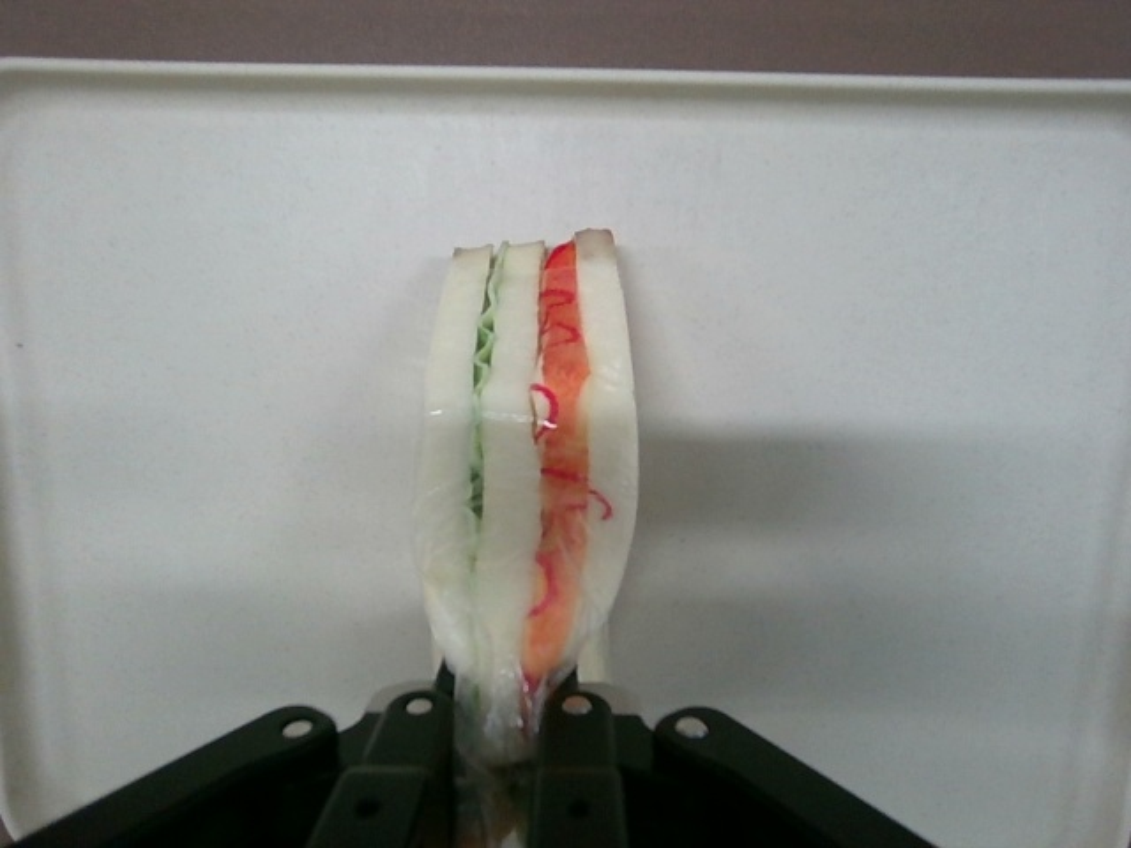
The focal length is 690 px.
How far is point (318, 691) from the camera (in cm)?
23.4
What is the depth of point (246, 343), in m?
0.214
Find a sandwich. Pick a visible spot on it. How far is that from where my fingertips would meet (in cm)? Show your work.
Where the fingertips would meet: pixel (519, 652), depth: about 16.3 cm
Sandwich: pixel (525, 476), depth: about 13.9 cm
Ahead = object depth - fingertip depth = 13.9 - 16.3 = -2.4 cm
Right of the fingertips: about 0.3 cm
Down from the fingertips: about -4.4 cm
Distance = sqrt(ahead^2 + right^2 + down^2) = sqrt((-2.4)^2 + 0.3^2 + (-4.4)^2) = 5.0 cm
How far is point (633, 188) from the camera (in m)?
0.204
